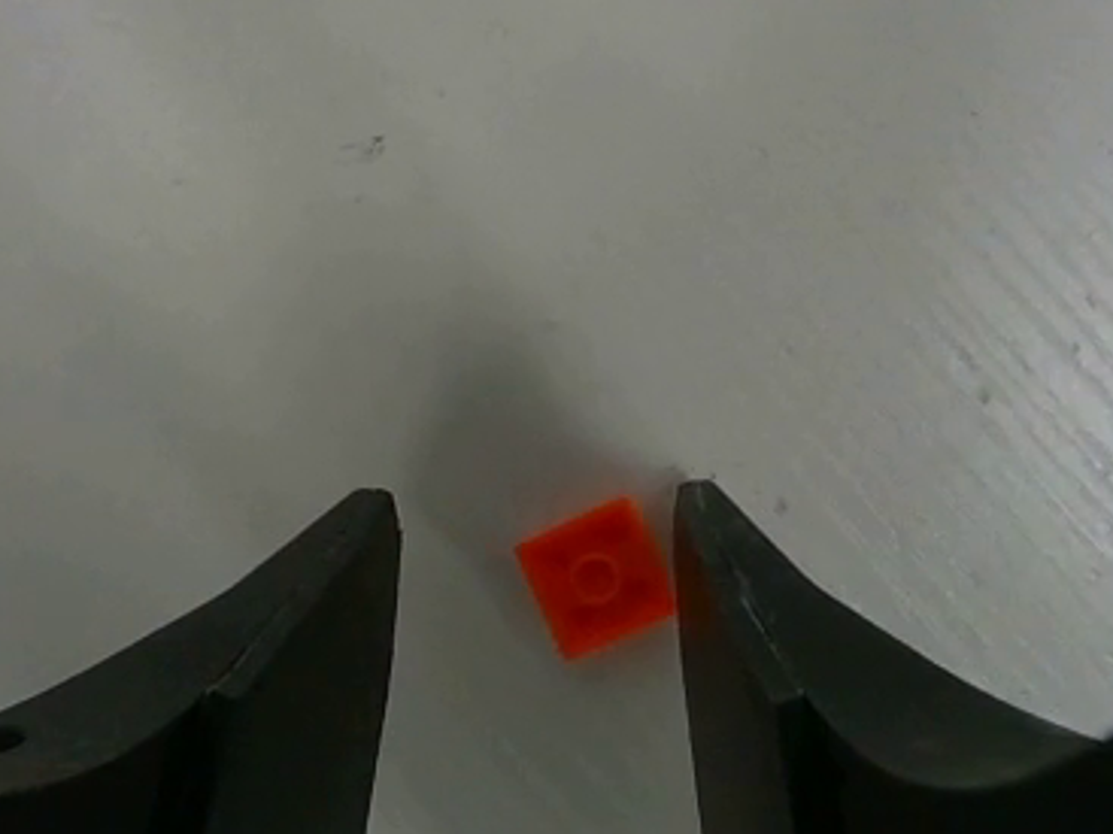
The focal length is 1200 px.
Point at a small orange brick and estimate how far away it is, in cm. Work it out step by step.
Position in the image: (598, 574)
Edges: (537, 608), (663, 549)
Span in the image = sqrt((663 - 537)^2 + (608 - 549)^2) = 139 px
Actual span: about 1.7 cm
Distance = focal length * actual span / span in the image = 1200 * 1.7 / 139 = 14.7 cm
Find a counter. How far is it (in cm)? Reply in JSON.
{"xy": [962, 80], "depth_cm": 15.0}
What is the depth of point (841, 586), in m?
0.150
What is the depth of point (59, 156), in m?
0.167
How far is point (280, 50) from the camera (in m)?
0.163
